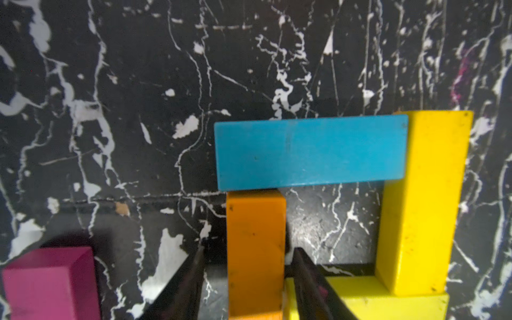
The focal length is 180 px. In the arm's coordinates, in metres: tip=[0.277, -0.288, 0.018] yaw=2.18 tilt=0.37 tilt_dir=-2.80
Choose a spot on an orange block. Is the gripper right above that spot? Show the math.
Orange block: at (256, 249)
Where the gripper would land: (250, 257)
Error right in the image ≈ 0.001 m
Error up in the image ≈ 0.010 m
Image right, in the arm's axes = (cos(yaw), sin(yaw)) = (cos(2.18), sin(2.18)) = (-0.572, 0.820)
Image up, in the arm's axes = (-sin(yaw), cos(yaw)) = (-0.820, -0.572)
Move = error right × image right + error up × image up = 0.001 × (-0.572, 0.820) + 0.010 × (-0.820, -0.572) = (-0.009, -0.005) m
Target = tip + move = (0.277, -0.288) + (-0.009, -0.005) = (0.268, -0.293) m
Length of the move = √((-0.009)² + (-0.005)²) = 0.010 m
Lined up (within 0.02 m)? 0.010 < 0.02, so yes
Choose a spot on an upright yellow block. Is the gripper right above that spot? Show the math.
Upright yellow block: at (424, 199)
Where the gripper would land: (250, 257)
Error right in the image ≈ 0.083 m
Error up in the image ≈ 0.031 m
Image right, in the arm's axes = (cos(yaw), sin(yaw)) = (cos(2.18), sin(2.18)) = (-0.572, 0.820)
Image up, in the arm's axes = (-sin(yaw), cos(yaw)) = (-0.820, -0.572)
Move = error right × image right + error up × image up = 0.083 × (-0.572, 0.820) + 0.031 × (-0.820, -0.572) = (-0.073, 0.050) m
Target = tip + move = (0.277, -0.288) + (-0.073, 0.050) = (0.204, -0.238) m
Length of the move = √((-0.073)² + 0.050²) = 0.088 m
Lined up (within 0.02 m)? 0.088 ≥ 0.02, so no
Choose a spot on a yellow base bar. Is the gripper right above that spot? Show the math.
Yellow base bar: at (387, 304)
Where the gripper would land: (250, 257)
Error right in the image ≈ 0.071 m
Error up in the image ≈ -0.023 m
Image right, in the arm's axes = (cos(yaw), sin(yaw)) = (cos(2.18), sin(2.18)) = (-0.572, 0.820)
Image up, in the arm's axes = (-sin(yaw), cos(yaw)) = (-0.820, -0.572)
Move = error right × image right + error up × image up = 0.071 × (-0.572, 0.820) + (-0.023) × (-0.820, -0.572) = (-0.022, 0.071) m
Target = tip + move = (0.277, -0.288) + (-0.022, 0.071) = (0.255, -0.217) m
Length of the move = √((-0.022)² + 0.071²) = 0.074 m
Lined up (within 0.02 m)? 0.074 ≥ 0.02, so no
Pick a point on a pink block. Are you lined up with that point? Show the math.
Pink block: at (47, 285)
Where the gripper would land: (250, 257)
Error right in the image ≈ -0.095 m
Error up in the image ≈ -0.003 m
Image right, in the arm's axes = (cos(yaw), sin(yaw)) = (cos(2.18), sin(2.18)) = (-0.572, 0.820)
Image up, in the arm's axes = (-sin(yaw), cos(yaw)) = (-0.820, -0.572)
Move = error right × image right + error up × image up = -0.095 × (-0.572, 0.820) + (-0.003) × (-0.820, -0.572) = (0.057, -0.076) m
Target = tip + move = (0.277, -0.288) + (0.057, -0.076) = (0.334, -0.364) m
Length of the move = √(0.057² + (-0.076)²) = 0.095 m
Lined up (within 0.02 m)? 0.095 ≥ 0.02, so no
